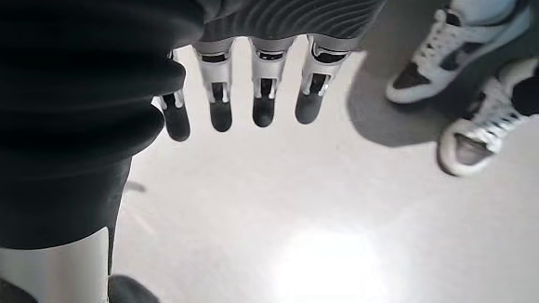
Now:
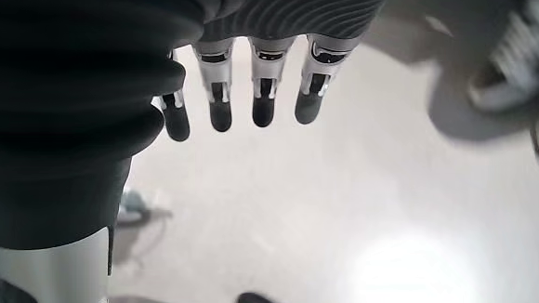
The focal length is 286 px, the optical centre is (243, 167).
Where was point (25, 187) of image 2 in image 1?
on the gripper
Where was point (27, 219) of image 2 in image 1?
on the gripper
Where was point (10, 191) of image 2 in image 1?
on the gripper
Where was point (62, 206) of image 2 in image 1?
on the gripper
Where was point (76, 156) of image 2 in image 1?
on the gripper
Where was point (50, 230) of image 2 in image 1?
on the gripper
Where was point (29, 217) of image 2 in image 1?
on the gripper
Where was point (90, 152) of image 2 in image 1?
on the gripper
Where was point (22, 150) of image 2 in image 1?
on the gripper
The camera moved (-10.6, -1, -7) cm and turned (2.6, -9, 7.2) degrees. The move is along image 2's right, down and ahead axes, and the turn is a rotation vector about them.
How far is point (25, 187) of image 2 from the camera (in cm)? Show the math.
Same point in image 1: it moves with the camera, so can't triangulate
Depth by eye ≈ 4.8 cm
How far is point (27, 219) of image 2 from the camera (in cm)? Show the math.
Same point in image 1: it moves with the camera, so can't triangulate
Depth by eye ≈ 5.0 cm
